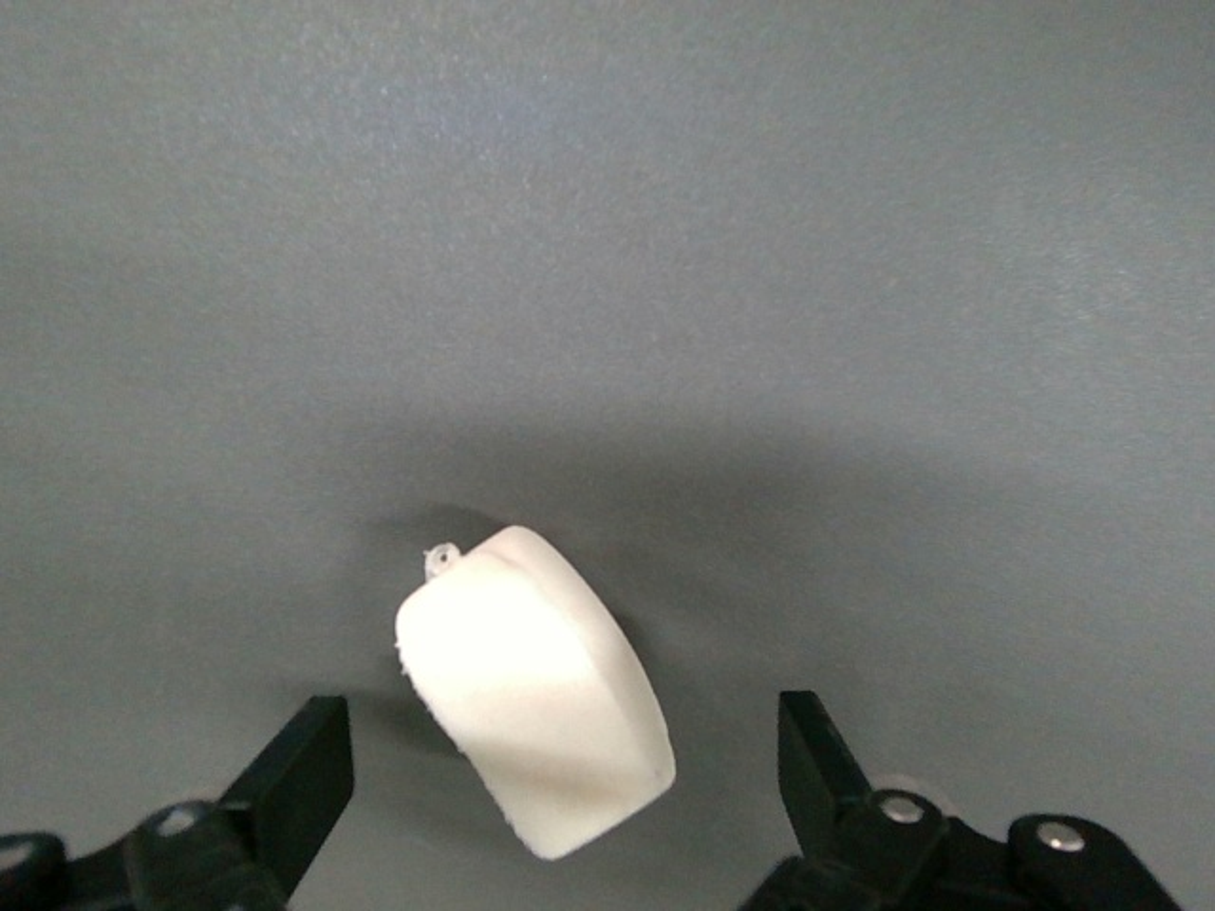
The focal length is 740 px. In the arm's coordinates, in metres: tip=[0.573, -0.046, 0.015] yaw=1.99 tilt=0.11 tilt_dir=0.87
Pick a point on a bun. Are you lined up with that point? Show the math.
Bun: pixel (536, 714)
Spot straight below the gripper: (567, 741)
Error right in the picture: about -0.005 m
Error up in the picture: about 0.022 m
Picture right, in the arm's axes = (cos(yaw), sin(yaw)) = (cos(1.99), sin(1.99)) = (-0.407, 0.913)
Picture up, in the arm's axes = (-sin(yaw), cos(yaw)) = (-0.913, -0.407)
Move = error right * picture right + error up * picture up = -0.005 * (-0.407, 0.913) + 0.022 * (-0.913, -0.407) = (-0.018, -0.014) m
Target = tip + move = (0.573, -0.046) + (-0.018, -0.014) = (0.555, -0.060) m
Length of the move = sqrt((-0.018)^2 + (-0.014)^2) = 0.023 m
Lined up (within 0.02 m)? 0.023 >= 0.02, so no
